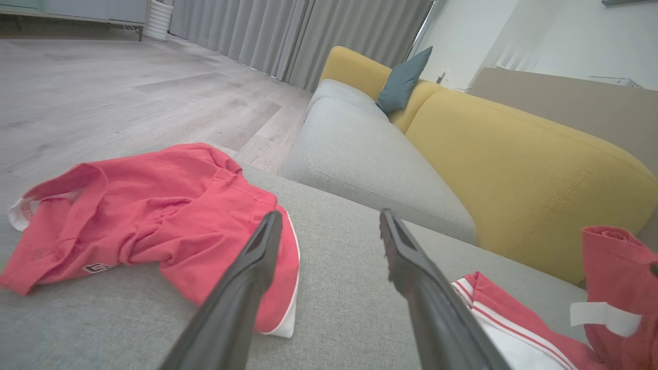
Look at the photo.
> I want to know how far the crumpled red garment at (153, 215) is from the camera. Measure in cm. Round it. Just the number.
22
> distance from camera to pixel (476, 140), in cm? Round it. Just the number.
92
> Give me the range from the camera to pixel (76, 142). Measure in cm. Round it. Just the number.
84
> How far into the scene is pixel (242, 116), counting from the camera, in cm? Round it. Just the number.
166
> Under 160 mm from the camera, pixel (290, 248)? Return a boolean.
False
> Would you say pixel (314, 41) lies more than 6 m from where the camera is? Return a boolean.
False
